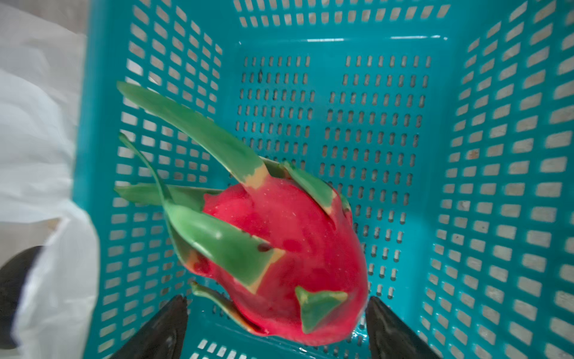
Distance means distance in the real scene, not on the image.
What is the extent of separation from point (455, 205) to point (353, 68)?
131mm

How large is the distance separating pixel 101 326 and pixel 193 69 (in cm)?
19.7

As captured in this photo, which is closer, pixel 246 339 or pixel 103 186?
pixel 103 186

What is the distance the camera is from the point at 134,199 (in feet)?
0.460

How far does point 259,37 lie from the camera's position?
19.3cm

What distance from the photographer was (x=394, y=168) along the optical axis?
171 millimetres

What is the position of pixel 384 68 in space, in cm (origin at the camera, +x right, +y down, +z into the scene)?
(9.2, -9.8, 17.2)

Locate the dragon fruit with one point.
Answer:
[295,236]

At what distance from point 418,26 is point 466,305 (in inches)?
7.44

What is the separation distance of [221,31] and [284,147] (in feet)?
0.373

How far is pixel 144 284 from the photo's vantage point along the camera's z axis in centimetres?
16.4

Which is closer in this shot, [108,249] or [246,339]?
[108,249]

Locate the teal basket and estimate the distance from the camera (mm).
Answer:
(341,108), 182 mm

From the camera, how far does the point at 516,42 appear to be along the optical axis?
0.377ft

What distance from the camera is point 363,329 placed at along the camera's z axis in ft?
0.587

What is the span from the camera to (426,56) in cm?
16.4

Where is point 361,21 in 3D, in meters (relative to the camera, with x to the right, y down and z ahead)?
(0.067, -0.128, 0.162)

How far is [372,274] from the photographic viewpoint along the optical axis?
17.6 cm

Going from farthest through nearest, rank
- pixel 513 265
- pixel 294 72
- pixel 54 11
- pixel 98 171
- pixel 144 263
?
pixel 54 11 > pixel 294 72 > pixel 144 263 > pixel 98 171 > pixel 513 265
